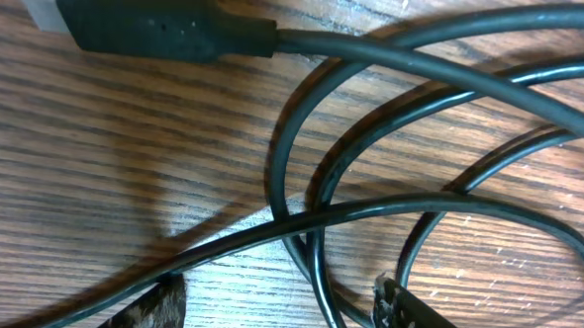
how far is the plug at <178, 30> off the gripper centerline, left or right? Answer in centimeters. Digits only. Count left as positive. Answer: 1.8
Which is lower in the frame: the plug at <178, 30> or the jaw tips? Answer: the jaw tips
